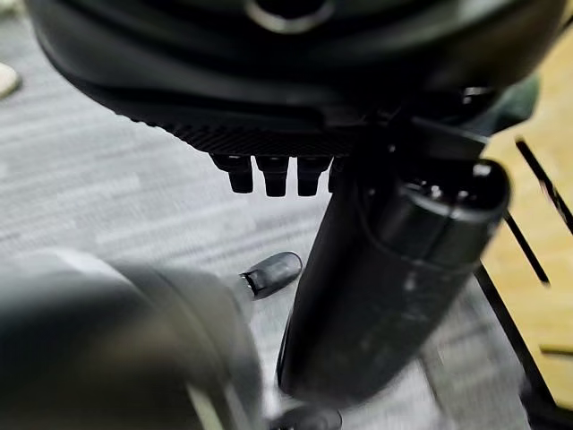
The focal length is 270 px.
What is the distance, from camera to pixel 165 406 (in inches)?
3.43

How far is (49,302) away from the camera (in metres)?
0.10

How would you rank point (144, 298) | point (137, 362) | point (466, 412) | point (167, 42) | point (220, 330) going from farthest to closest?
point (466, 412), point (220, 330), point (144, 298), point (137, 362), point (167, 42)

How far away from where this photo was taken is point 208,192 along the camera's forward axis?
0.66 metres

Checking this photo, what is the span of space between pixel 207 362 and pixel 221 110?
0.11 meters

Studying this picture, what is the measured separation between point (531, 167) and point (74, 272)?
0.55 meters

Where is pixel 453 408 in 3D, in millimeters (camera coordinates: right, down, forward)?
(315, 379, 568)

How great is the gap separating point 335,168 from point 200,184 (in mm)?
601

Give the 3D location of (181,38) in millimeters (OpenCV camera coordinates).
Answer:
(-18, -28, 41)

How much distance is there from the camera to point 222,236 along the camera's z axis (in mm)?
626

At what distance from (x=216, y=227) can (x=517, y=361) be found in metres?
0.74

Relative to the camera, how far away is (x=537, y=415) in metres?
0.54

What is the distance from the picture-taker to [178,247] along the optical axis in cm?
61.0

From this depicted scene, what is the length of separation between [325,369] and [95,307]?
8.8 cm

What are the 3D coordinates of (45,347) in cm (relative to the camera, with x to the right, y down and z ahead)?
(-8.1, 3.8, 8.5)

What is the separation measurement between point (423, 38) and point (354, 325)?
58 mm

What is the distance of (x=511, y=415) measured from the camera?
569 millimetres

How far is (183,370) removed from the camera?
10.1 centimetres

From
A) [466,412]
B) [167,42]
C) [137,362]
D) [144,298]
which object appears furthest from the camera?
[466,412]

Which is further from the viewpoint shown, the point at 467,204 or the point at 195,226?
the point at 195,226

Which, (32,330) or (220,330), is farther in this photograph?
(220,330)

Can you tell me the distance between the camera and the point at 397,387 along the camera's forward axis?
0.57m

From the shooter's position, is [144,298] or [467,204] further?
[144,298]
